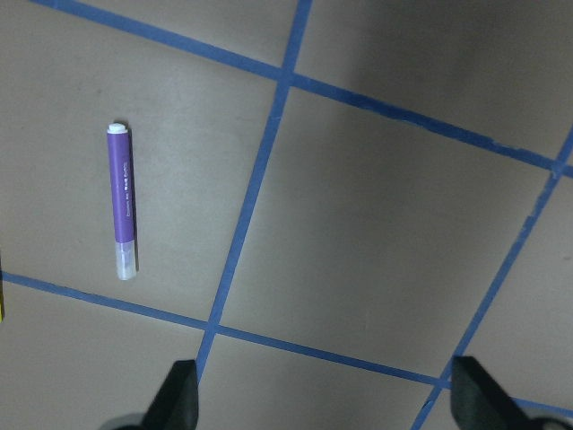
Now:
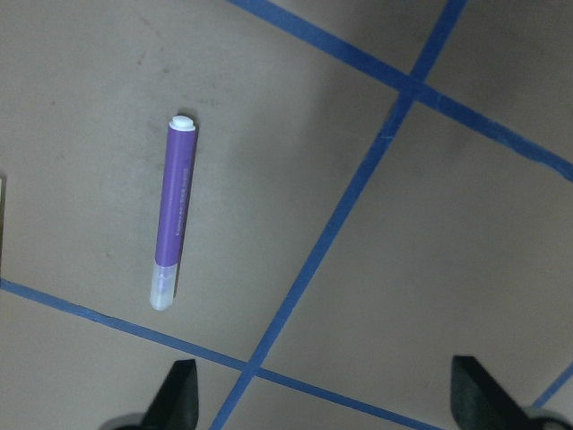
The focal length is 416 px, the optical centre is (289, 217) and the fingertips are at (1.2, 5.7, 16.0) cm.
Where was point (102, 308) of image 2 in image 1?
[82, 287]
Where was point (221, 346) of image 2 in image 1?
[183, 309]
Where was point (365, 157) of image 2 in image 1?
[263, 136]
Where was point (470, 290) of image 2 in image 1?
[377, 235]
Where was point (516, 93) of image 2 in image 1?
[369, 69]
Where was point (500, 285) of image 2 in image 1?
[402, 227]
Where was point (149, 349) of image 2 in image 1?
[125, 319]
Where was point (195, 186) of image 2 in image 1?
[136, 176]
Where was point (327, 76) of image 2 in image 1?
[218, 78]
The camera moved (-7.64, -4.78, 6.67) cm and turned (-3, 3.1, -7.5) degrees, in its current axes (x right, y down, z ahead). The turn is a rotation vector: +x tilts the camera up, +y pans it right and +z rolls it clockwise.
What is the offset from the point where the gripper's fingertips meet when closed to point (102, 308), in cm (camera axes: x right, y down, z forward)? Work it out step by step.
Same point in image 1: (82, 287)
Lens distortion: small
Without the rotation = (82, 287) rotated by (3, -3.1, 7.5) degrees = (48, 237)
Disparity in y = 237 − 308 = -71 px
Pixels from centre = 237 − 217 = 20 px
Depth = (focal length × move down − pixels from centre × move ahead) ÷ disparity = (416 × (-4.78) − 20 × 6.67) ÷ (-71) = (-1988.48 − 133.4) ÷ (-71) = -2121.88 ÷ (-71) = 29.9 cm
Right of the camera = (x − centre x) × depth ÷ focal length = (102 − 289) × 29.9 ÷ 416 = -13.4 cm
Down from the camera = (y − centre y) × depth ÷ focal length = (308 − 217) × 29.9 ÷ 416 = 6.5 cm
Offset = (right, down, depth) − fingertips = (-13.4, 6.5, 29.9) − (1.2, 5.7, 16.0) = (-14.6, 0.8, 13.9) cm
Between the fingers? no
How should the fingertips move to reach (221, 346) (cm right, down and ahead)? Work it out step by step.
Same point in image 1: (183, 309)
Lens distortion: small
Without the rotation = (183, 309) rotated by (3, -3.1, 7.5) degrees = (150, 272)
Disparity in y = 272 − 346 = -74 px
Pixels from centre = 272 − 217 = 55 px
Depth = (focal length × move down − pixels from centre × move ahead) ÷ disparity = (416 × (-4.78) − 55 × 6.67) ÷ (-74) = (-1988.48 − 366.85) ÷ (-74) = -2355.33 ÷ (-74) = 31.8 cm
Right of the camera = (x − centre x) × depth ÷ focal length = (221 − 289) × 31.8 ÷ 416 = -5.2 cm
Down from the camera = (y − centre y) × depth ÷ focal length = (346 − 217) × 31.8 ÷ 416 = 9.9 cm
Offset = (right, down, depth) − fingertips = (-5.2, 9.9, 31.8) − (1.2, 5.7, 16.0) = (-6.4, 4.2, 15.8) cm
Between the fingers? no
